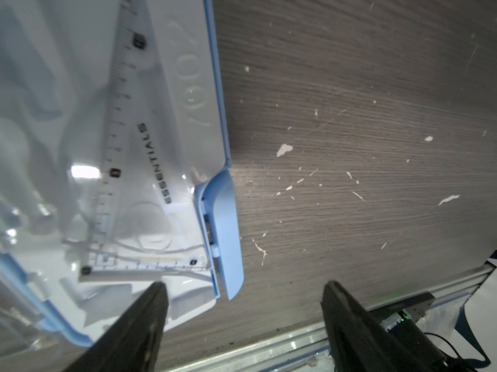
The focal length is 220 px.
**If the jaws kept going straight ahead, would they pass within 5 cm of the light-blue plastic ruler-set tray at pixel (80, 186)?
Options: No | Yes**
No

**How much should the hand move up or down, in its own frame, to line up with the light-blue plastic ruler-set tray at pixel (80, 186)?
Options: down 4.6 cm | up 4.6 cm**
up 4.6 cm

